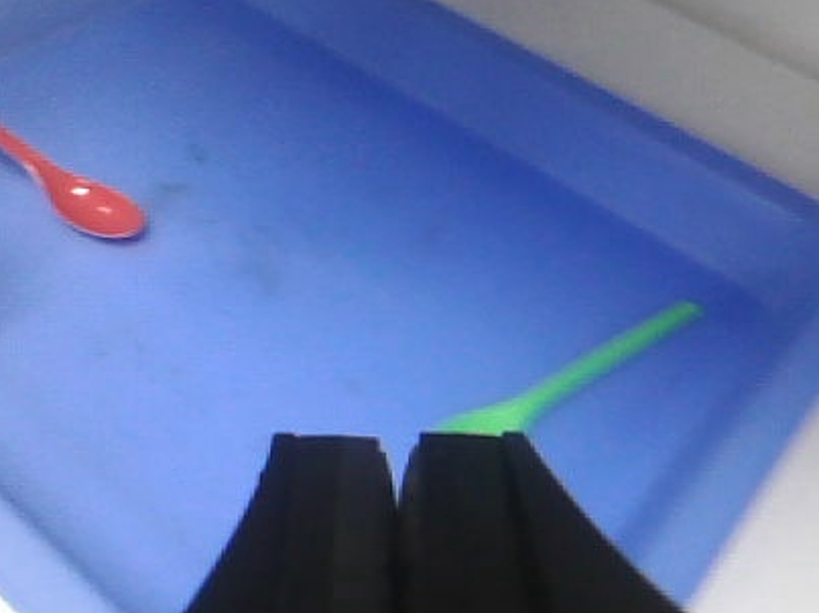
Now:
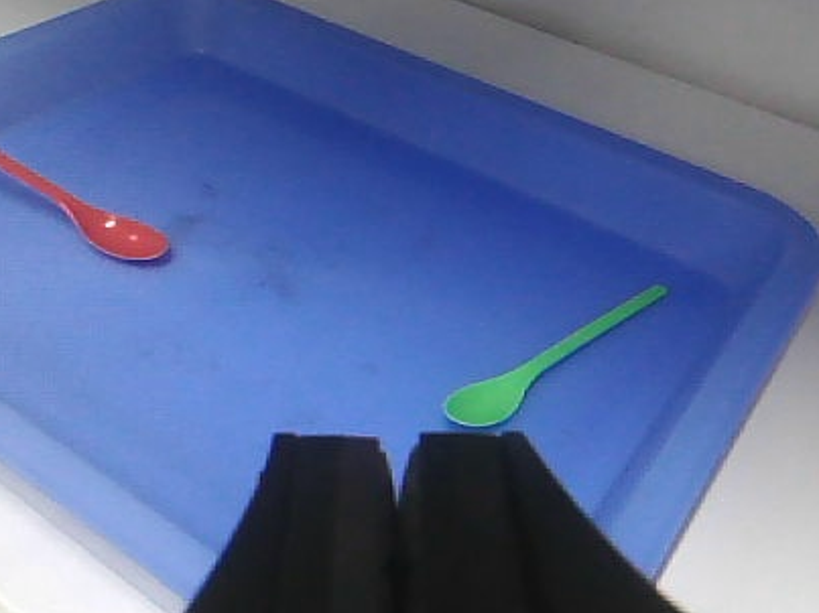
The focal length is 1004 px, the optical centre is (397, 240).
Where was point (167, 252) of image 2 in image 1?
[142, 229]
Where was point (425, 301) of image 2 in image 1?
[425, 306]
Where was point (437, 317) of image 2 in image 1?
[437, 327]
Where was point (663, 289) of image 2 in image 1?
[697, 308]
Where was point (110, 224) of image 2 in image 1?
[80, 191]
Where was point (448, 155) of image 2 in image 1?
[470, 125]
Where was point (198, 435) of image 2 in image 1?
[149, 459]
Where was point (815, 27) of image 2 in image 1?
out of view
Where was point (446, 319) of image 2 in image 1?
[446, 330]
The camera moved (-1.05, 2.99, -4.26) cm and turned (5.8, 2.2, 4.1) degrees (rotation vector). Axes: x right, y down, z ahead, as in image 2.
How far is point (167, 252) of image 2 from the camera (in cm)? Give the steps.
In image 1: (142, 229)
Lens distortion: small
Without the rotation = (142, 229) rotated by (-5.8, -2.2, -4.1) degrees = (103, 351)
Disparity in y = 351 - 252 = 99 px
Pixels from centre = 351 - 240 = 111 px
Depth = (focal length · move down - pixels from centre · move ahead) / disparity = (1004 · 2.99 - 111 · (-4.26)) / 99 = (3001.96 - (-472.86)) / 99 = 3474.82 / 99 = 35.1 cm
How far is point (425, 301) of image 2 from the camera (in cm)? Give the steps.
In image 1: (425, 306)
Lens distortion: small
Without the rotation = (425, 306) rotated by (-5.8, -2.2, -4.1) degrees = (395, 408)
Disparity in y = 408 - 301 = 107 px
Pixels from centre = 408 - 240 = 168 px
Depth = (focal length · move down - pixels from centre · move ahead) / disparity = (1004 · 2.99 - 168 · (-4.26)) / 107 = (3001.96 - (-715.68)) / 107 = 3717.64 / 107 = 34.7 cm
